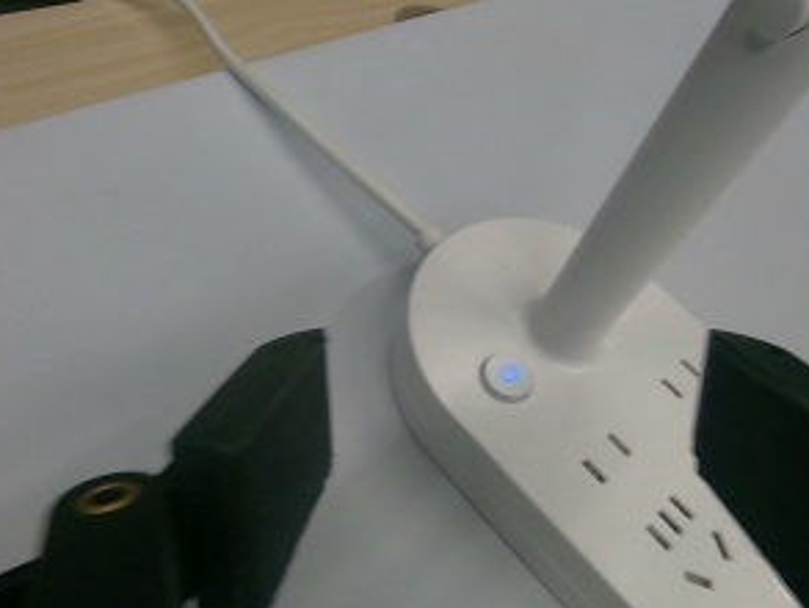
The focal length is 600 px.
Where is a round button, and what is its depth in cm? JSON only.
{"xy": [506, 380], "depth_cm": 17.4}
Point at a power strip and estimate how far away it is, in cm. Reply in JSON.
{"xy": [556, 438], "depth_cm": 17.1}
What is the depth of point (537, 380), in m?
0.179
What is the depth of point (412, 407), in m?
0.183
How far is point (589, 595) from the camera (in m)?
0.160
